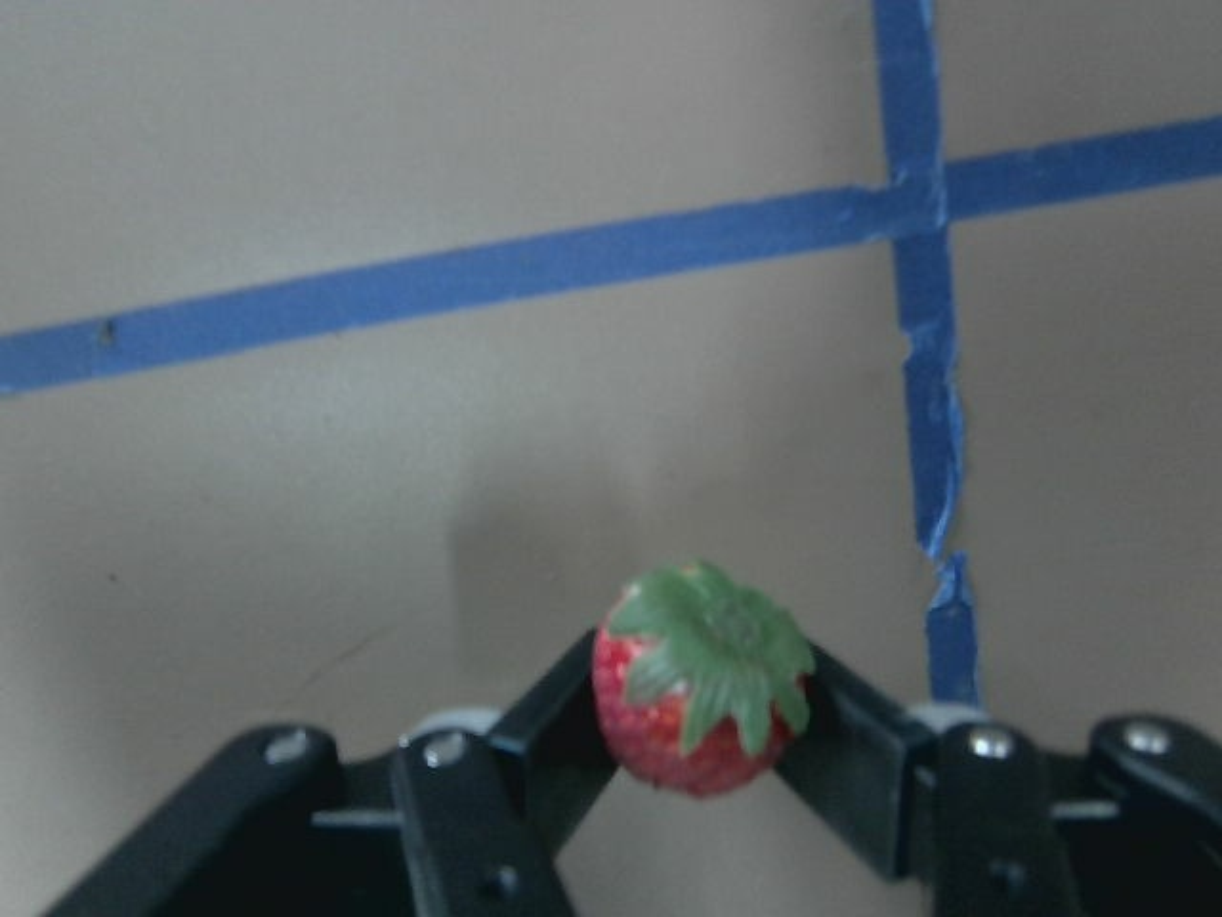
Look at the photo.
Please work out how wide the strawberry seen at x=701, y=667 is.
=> 0.031 m
